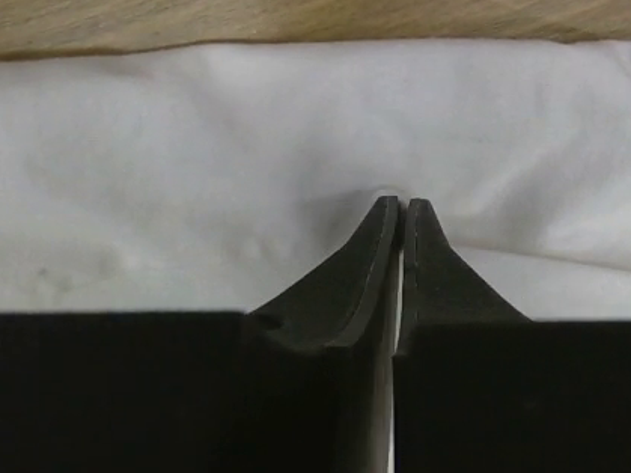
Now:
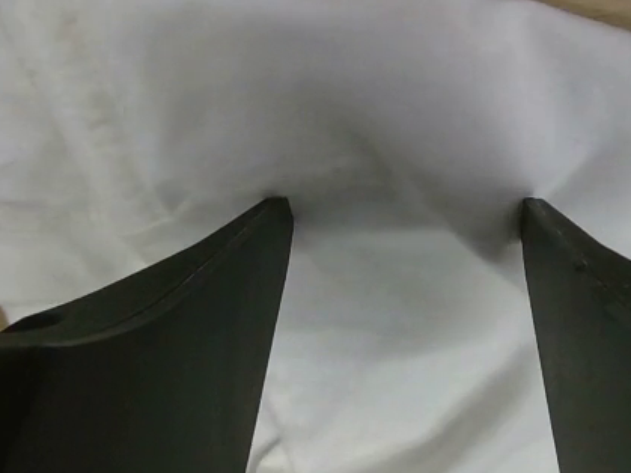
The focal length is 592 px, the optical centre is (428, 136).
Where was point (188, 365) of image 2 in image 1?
on the gripper
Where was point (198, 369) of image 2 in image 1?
on the gripper
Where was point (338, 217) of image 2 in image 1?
hidden
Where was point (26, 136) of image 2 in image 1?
out of view
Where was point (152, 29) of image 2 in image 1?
out of view
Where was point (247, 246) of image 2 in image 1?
on the gripper
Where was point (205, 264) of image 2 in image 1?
on the gripper
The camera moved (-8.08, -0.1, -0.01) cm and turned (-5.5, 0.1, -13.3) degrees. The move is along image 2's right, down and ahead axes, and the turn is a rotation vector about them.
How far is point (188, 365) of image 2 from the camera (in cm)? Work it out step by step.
Match in image 1: it moves with the camera, so can't triangulate
Depth: about 8.8 cm
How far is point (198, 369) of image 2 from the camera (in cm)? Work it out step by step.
Match in image 1: it moves with the camera, so can't triangulate
Depth: about 9.1 cm
